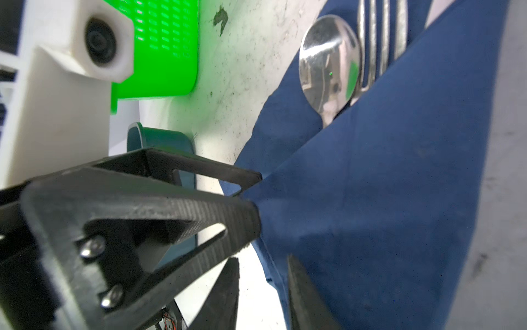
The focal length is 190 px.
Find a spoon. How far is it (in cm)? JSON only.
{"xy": [330, 48], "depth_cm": 9.4}
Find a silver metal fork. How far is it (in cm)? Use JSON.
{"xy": [401, 17], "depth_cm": 7.9}
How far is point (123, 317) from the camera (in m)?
0.071
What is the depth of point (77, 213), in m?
0.062
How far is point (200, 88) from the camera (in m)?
0.242
